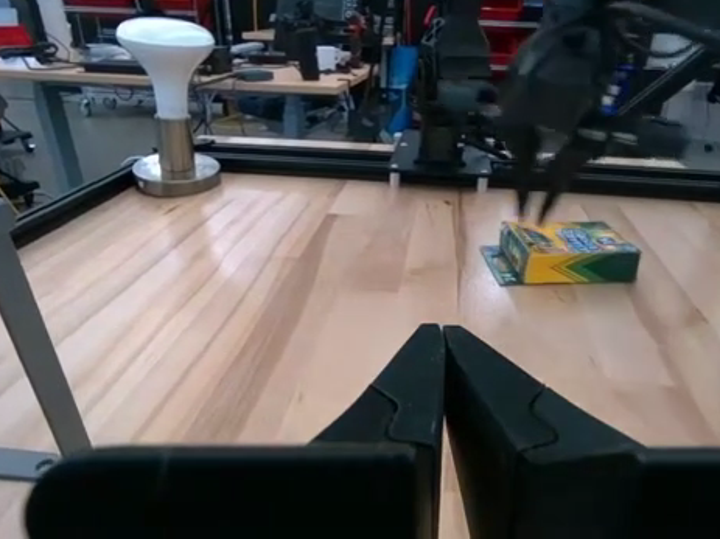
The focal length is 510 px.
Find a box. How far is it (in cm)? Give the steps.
Position in the image: (557, 252)
Edges: (482, 253), (639, 253)
Span in pixels = 639 - 482 = 157 px
True span ≈ 13.0 cm
Depth = focal length · true span / span in pixels = 510 · 13.0 / 157 = 42.2 cm
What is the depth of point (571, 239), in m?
0.420
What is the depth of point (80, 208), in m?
0.514
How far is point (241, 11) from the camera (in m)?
3.561
